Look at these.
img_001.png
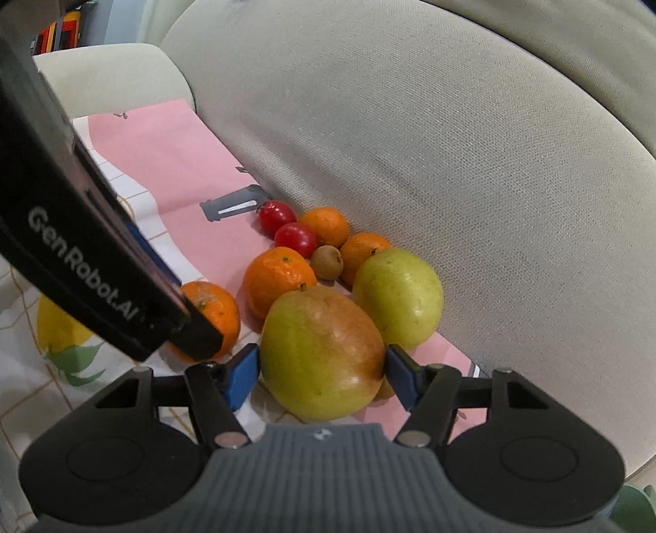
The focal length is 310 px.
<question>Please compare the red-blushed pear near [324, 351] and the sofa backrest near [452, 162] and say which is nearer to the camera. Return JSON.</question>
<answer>{"answer": "red-blushed pear"}</answer>
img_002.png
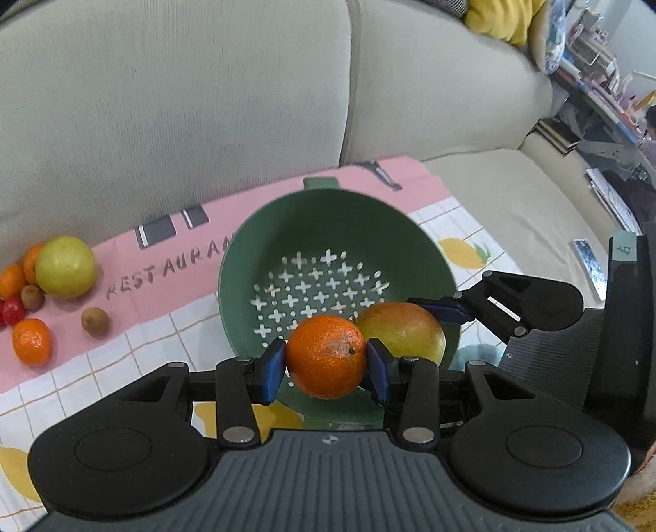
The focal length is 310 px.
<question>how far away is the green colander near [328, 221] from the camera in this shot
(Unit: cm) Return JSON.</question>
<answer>{"answer_cm": 28.1}</answer>
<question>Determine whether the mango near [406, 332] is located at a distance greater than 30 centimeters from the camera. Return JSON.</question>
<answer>{"answer": false}</answer>
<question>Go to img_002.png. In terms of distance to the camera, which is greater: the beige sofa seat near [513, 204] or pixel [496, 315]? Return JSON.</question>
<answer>{"answer": "beige sofa seat near [513, 204]"}</answer>
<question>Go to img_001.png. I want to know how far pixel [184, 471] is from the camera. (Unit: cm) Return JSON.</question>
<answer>{"answer_cm": 4.3}</answer>
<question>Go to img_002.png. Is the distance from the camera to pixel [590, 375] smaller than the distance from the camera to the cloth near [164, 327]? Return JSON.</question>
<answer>{"answer": true}</answer>
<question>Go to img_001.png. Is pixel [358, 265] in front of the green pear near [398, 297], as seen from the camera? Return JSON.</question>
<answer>{"answer": false}</answer>
